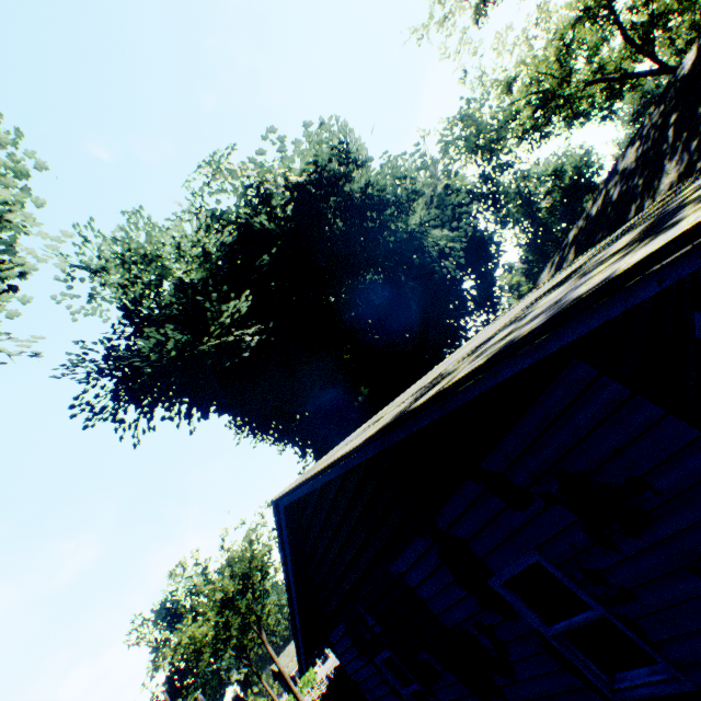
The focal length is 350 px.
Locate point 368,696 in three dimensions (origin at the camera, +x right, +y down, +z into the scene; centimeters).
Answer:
(44, 839, 851)

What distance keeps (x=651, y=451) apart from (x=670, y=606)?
60.8 inches

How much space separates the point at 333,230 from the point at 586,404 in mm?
17541

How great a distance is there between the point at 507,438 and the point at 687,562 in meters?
1.58

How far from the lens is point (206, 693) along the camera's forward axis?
242 feet

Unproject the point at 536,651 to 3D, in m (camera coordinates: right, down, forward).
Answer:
(2.28, 3.70, 4.31)

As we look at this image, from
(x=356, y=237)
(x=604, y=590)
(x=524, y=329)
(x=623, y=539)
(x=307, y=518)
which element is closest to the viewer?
(x=524, y=329)

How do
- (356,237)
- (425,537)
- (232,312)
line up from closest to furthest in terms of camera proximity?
(425,537)
(232,312)
(356,237)

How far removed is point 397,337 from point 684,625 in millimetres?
21253

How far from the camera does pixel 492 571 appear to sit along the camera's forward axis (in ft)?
14.1

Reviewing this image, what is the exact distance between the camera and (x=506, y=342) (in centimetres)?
285

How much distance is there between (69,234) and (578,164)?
98.9 meters

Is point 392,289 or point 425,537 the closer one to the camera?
point 425,537

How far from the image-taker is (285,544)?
7.09 meters

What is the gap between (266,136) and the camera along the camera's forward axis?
2311 cm

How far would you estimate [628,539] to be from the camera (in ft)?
10.2

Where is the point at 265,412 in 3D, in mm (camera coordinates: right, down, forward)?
(-6198, 4519, 25594)

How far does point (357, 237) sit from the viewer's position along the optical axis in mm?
17391

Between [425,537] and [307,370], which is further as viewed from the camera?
[307,370]

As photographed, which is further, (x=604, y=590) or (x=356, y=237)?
(x=356, y=237)

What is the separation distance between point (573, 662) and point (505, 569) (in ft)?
3.90

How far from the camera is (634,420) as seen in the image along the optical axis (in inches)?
108

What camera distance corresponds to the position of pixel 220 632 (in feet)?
108
